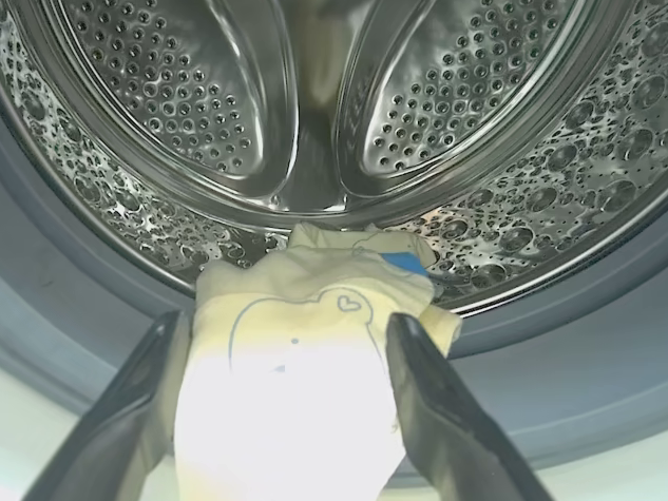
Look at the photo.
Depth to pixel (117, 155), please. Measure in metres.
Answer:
0.45 m.
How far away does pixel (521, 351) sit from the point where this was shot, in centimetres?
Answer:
23 cm.
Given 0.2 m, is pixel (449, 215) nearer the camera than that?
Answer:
Nope.
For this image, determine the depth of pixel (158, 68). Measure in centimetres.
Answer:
46 cm.
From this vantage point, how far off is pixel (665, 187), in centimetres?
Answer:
24 cm.
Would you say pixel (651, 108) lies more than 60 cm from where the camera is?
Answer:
Nope.
